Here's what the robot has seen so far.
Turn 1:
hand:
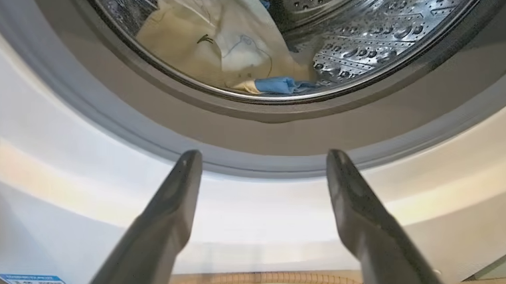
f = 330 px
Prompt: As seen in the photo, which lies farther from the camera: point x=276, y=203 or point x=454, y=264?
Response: Point x=454, y=264

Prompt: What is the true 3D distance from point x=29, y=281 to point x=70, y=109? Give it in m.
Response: 0.333 m

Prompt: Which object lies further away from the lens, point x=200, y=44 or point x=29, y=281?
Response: Point x=29, y=281

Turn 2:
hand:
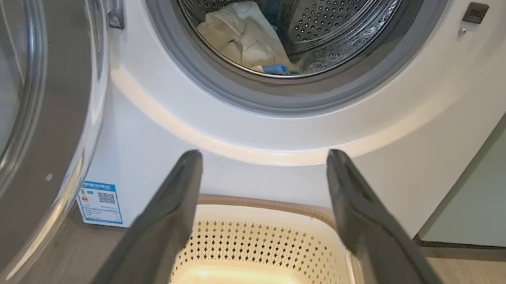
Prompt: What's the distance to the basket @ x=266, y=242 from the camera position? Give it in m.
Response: 0.576 m

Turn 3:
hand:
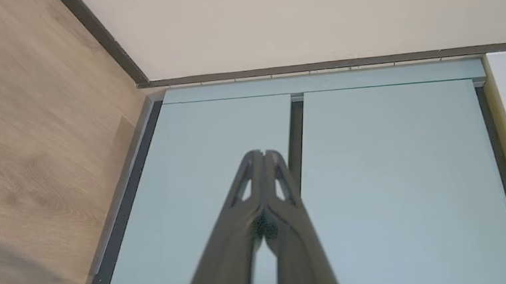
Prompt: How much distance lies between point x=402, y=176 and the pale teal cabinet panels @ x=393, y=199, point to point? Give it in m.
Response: 0.049 m

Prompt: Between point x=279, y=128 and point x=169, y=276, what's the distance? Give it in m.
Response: 0.377 m

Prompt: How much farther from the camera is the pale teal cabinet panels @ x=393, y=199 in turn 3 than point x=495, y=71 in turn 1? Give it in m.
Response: 0.403 m

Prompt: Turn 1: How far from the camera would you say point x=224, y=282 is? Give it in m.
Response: 0.389 m

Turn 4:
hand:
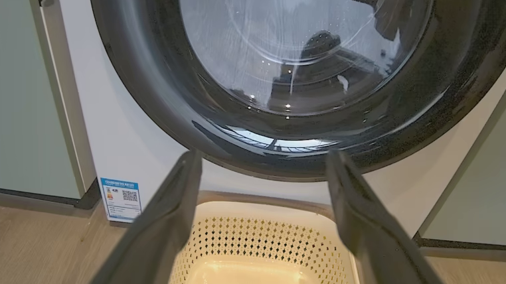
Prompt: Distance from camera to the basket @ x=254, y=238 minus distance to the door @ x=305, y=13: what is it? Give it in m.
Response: 0.241 m

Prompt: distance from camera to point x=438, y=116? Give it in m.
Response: 0.406 m

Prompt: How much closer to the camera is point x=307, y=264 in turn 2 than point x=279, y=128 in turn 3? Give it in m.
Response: 0.164 m

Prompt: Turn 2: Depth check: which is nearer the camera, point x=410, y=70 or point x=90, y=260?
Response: Point x=410, y=70

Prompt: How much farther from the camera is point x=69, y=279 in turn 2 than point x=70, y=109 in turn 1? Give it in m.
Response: 0.372 m

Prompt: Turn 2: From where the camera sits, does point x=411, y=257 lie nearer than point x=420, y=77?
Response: Yes

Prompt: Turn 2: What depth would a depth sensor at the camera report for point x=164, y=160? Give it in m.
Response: 0.488 m

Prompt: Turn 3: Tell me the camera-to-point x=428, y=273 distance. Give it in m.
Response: 0.527 m

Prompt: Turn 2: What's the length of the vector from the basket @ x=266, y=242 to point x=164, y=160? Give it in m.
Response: 0.229 m

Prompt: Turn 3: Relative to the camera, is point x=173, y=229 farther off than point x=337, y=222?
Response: Yes

